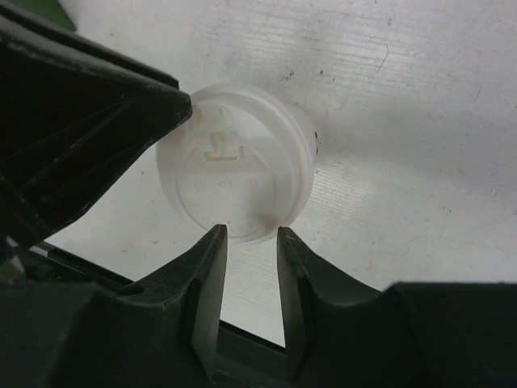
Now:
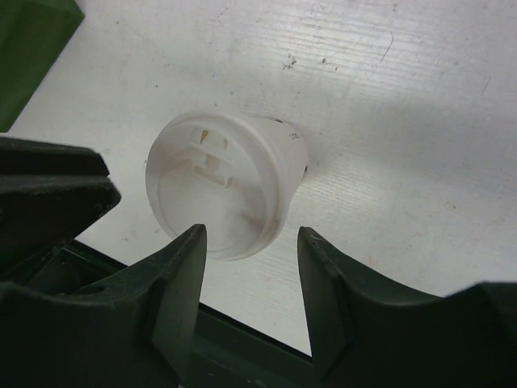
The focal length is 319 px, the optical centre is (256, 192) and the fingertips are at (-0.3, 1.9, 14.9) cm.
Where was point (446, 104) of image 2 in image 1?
[440, 113]
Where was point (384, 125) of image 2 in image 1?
[381, 134]
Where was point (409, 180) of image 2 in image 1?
[407, 186]
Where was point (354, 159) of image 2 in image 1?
[352, 167]
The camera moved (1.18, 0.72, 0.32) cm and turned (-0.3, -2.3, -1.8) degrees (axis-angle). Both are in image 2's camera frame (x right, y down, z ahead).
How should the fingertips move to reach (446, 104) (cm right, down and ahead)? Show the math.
In image 1: (440, 113)
Lens distortion: small
Without the rotation = (440, 113) rotated by (0.3, 2.3, 1.8) degrees = (460, 115)
Disparity in x = 460 - 446 = 14 px
Pixels from centre = 460 - 256 = 204 px
Depth = (focal length * move right - pixels from centre * move ahead) / disparity = (319 * 1.18 - 204 * 0.32) / 14 = (376.42 - 65.28) / 14 = 311.14 / 14 = 22.2 cm
Right of the camera: about 13.4 cm
Down from the camera: about -6.2 cm
Offset = (right, down, depth) - fingertips = (13.4, -6.2, 22.2) - (-0.3, 1.9, 14.9) = (13.7, -8.1, 7.3) cm
Between the fingers? no
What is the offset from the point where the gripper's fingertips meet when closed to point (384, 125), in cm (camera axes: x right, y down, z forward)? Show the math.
In image 1: (381, 134)
Lens distortion: small
Without the rotation = (381, 134) rotated by (0.3, 2.3, 1.8) degrees = (398, 136)
Disparity in x = 398 - 384 = 14 px
Pixels from centre = 398 - 256 = 142 px
Depth = (focal length * move right - pixels from centre * move ahead) / disparity = (319 * 1.18 - 142 * 0.32) / 14 = (376.42 - 45.44) / 14 = 330.98 / 14 = 23.6 cm
Right of the camera = (x - centre x) * depth / focal length = (384 - 256) * 23.6 / 319 = 9.5 cm
Down from the camera = (y - centre y) * depth / focal length = (125 - 192) * 23.6 / 319 = -5.0 cm
Offset = (right, down, depth) - fingertips = (9.5, -5.0, 23.6) - (-0.3, 1.9, 14.9) = (9.8, -6.9, 8.7) cm
Between the fingers? no
